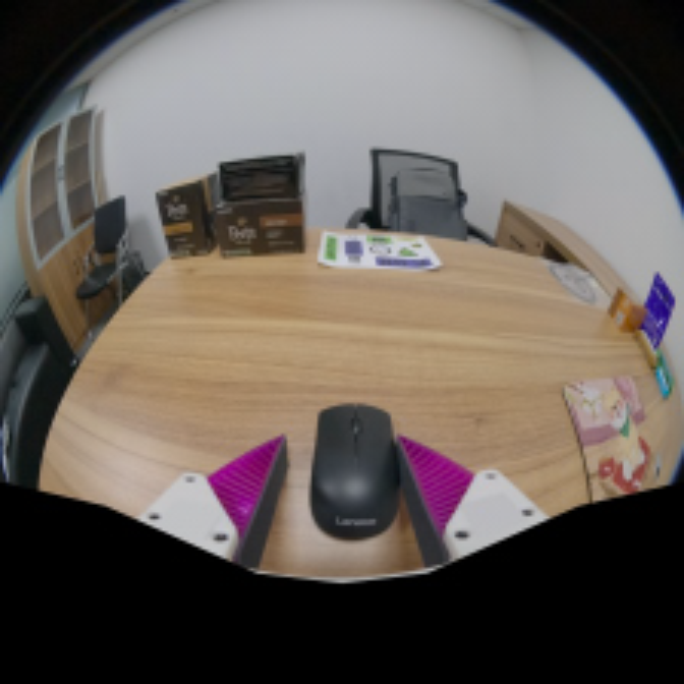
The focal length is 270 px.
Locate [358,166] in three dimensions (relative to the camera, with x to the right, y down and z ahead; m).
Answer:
(0.093, -1.000, 1.295)

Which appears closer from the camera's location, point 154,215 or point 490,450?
point 490,450

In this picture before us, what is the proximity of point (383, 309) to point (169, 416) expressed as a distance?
26.6 centimetres

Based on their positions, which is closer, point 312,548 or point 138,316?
point 312,548

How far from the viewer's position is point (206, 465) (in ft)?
0.580

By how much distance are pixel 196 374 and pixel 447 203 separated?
1.101 meters

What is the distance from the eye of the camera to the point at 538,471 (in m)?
0.169

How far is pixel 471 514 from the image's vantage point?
73 mm

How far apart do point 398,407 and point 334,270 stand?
0.238m

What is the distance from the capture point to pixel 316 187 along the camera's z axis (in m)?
1.396

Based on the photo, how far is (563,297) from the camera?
15.19 inches

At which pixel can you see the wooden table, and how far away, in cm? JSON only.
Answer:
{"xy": [184, 352], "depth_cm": 26.3}

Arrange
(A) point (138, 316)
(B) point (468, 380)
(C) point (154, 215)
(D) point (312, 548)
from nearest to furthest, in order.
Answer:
(D) point (312, 548) → (B) point (468, 380) → (A) point (138, 316) → (C) point (154, 215)

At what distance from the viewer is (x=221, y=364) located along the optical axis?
0.253m

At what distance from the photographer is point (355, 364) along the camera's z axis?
259 millimetres

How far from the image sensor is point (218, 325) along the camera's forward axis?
29.5 cm

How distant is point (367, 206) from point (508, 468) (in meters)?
1.585

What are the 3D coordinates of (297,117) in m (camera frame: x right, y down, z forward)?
(-0.250, -1.247, 1.074)
